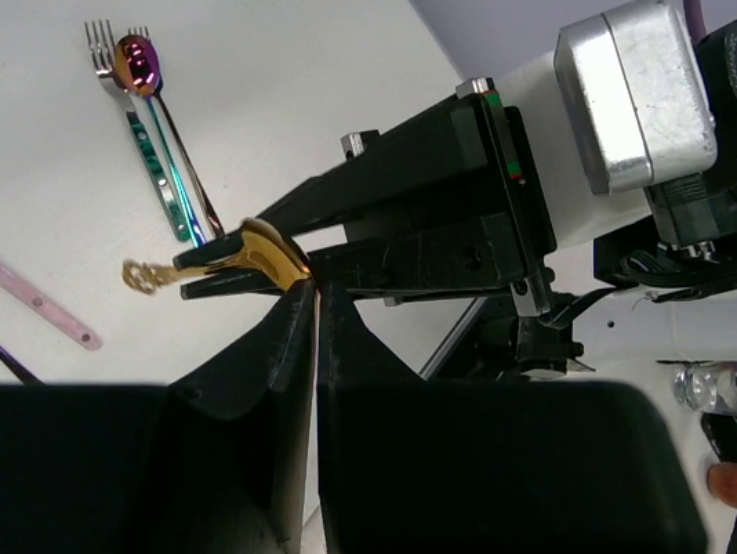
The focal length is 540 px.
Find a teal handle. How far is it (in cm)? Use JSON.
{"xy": [141, 138], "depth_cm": 48.6}
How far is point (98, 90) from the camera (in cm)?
48.5
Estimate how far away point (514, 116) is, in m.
0.171
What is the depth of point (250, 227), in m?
0.181
